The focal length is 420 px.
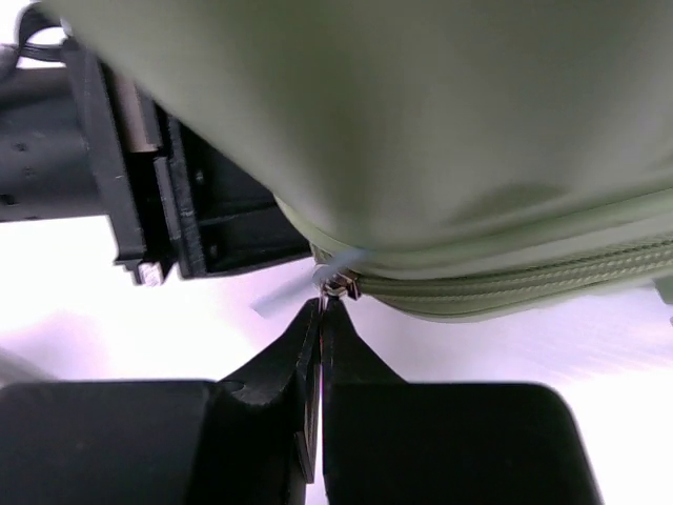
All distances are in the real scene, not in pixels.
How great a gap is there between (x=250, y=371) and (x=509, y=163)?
3.00 inches

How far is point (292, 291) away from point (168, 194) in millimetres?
122

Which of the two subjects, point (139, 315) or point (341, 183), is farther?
point (139, 315)

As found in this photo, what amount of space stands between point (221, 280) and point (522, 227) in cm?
20.8

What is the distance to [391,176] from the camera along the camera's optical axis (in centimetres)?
10.4

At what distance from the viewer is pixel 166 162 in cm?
14.4

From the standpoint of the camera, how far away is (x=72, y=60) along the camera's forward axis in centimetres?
12.2

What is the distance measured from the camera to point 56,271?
13.39 inches

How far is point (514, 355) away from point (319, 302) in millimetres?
119

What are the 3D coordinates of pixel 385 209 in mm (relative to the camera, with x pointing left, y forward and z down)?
(-13, 114, -12)

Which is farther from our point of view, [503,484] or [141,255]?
[141,255]

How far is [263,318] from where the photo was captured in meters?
0.261

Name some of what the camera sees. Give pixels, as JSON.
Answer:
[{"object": "luggage", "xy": [421, 126]}]

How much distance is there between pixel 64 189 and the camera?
144 millimetres

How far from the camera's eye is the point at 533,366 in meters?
0.201

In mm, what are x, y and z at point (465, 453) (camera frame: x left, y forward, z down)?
(-9, 30, 14)

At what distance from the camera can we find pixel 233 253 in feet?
0.550

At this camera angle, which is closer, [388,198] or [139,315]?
[388,198]
